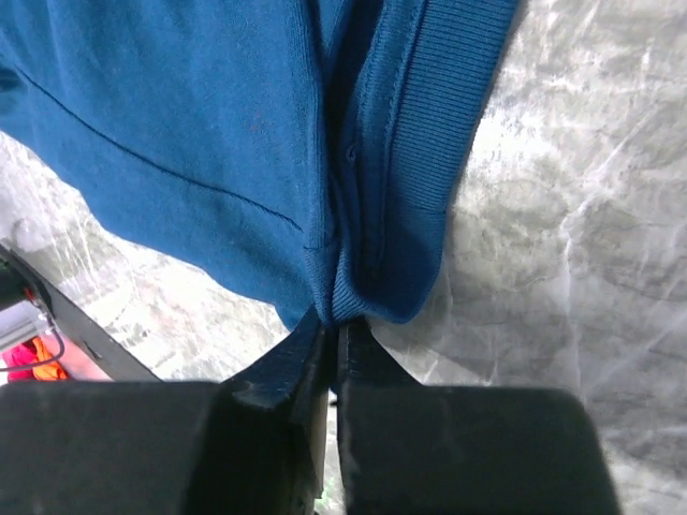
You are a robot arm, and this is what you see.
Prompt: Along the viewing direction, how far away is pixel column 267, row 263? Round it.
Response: 6 inches.

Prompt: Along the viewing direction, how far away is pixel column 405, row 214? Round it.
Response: 5 inches.

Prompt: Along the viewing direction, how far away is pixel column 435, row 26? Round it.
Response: 3 inches.

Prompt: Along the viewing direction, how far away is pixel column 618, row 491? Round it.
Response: 5 inches.

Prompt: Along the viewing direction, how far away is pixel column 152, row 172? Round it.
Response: 7 inches.

